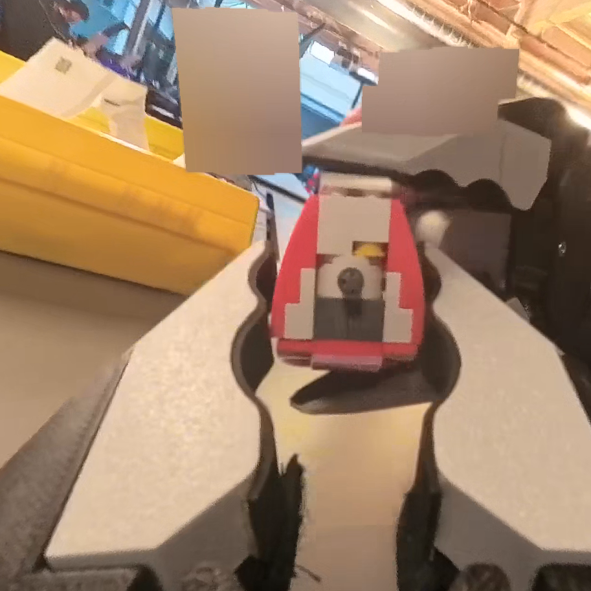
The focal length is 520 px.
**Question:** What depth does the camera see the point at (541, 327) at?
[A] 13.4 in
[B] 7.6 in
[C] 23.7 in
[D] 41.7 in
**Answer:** B

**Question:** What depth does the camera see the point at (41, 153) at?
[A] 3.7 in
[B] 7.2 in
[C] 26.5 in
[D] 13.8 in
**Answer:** D

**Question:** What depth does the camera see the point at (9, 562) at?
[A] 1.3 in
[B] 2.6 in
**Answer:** B

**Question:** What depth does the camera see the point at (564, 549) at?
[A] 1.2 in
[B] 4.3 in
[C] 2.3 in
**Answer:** C

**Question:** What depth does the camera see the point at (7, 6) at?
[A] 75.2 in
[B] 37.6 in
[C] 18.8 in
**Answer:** A

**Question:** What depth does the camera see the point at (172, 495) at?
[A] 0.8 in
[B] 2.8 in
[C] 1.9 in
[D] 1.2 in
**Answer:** B

